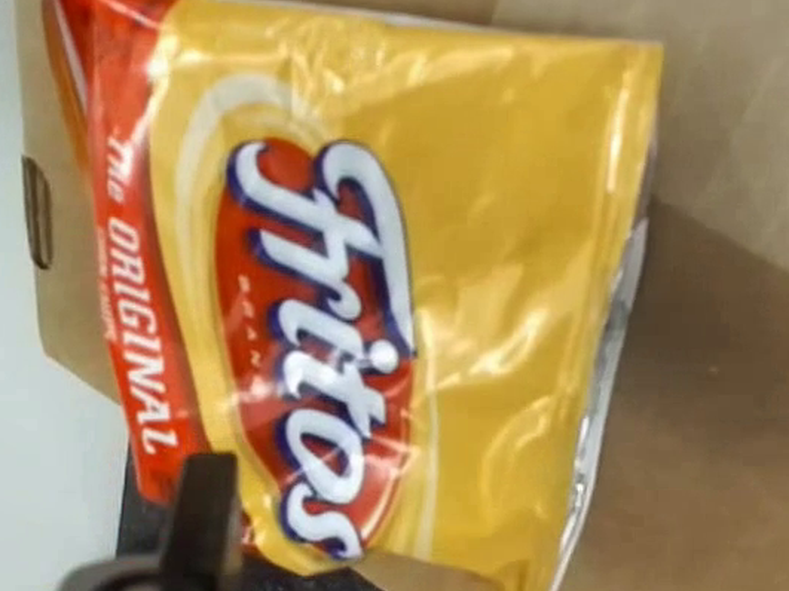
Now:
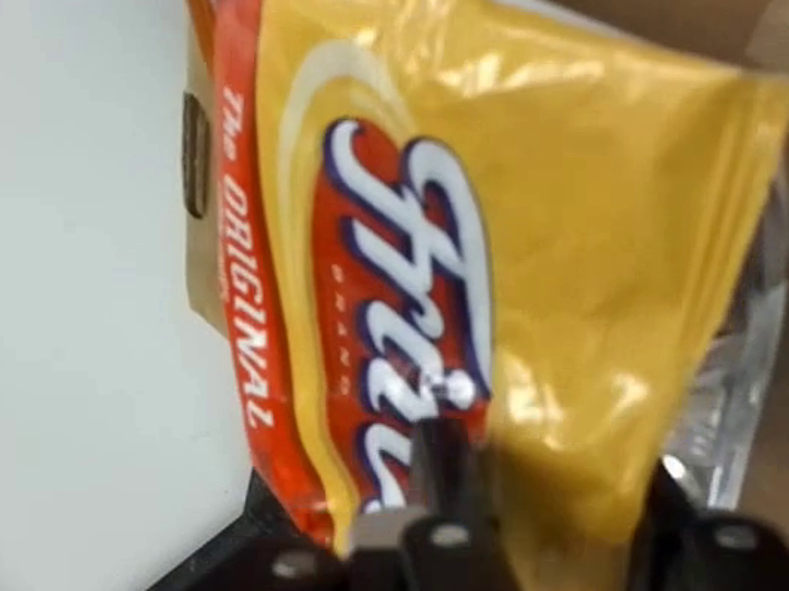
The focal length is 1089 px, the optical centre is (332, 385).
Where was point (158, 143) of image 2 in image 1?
out of view
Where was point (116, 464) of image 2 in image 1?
out of view
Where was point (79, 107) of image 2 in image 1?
out of view
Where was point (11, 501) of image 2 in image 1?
out of view
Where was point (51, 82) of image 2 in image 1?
out of view
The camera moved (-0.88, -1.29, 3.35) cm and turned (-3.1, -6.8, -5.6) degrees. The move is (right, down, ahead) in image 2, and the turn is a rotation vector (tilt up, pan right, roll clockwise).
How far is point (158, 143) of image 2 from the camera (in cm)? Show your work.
Match in image 1: out of view, so can't triangulate
Depth by eye ≈ 75.3 cm
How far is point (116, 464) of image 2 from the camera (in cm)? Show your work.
Match in image 1: out of view, so can't triangulate
Depth by eye ≈ 59.2 cm
